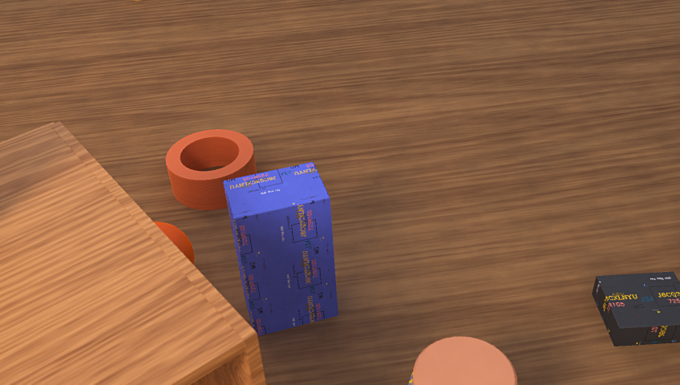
Who's farther from the camera here, the spot at pixel (x=20, y=252) or the box near (x=639, y=307)? Answer in a sentence.
The box near (x=639, y=307) is further away.
the depth at the spot at pixel (x=337, y=233)? Tell me briefly.
34.2 inches from the camera.
how far away is the spot at pixel (x=448, y=11) from the camera in this shot
Tell me briefly.
Roughly 52.5 inches from the viewpoint.
How far off is the spot at pixel (x=574, y=326) from whoever took this picture? Tell me briefly.
Around 29.1 inches.
What is the Euclidean distance between the spot at pixel (x=172, y=382) and the box near (x=639, y=307)? Answer in a sentence.
My estimate is 20.4 inches.
Is the spot at pixel (x=412, y=131) further away from the camera than the spot at pixel (x=172, y=382)? Write 1 for yes and 0 for no.
1
How far away does the spot at pixel (x=131, y=337) sit from the point where this was shot? Answer in a sentence.
The spot at pixel (x=131, y=337) sits about 15.6 inches away.
how far is it the spot at pixel (x=448, y=11) to the spot at pixel (x=337, y=233)
Tell me briefly.
Just about 25.1 inches.
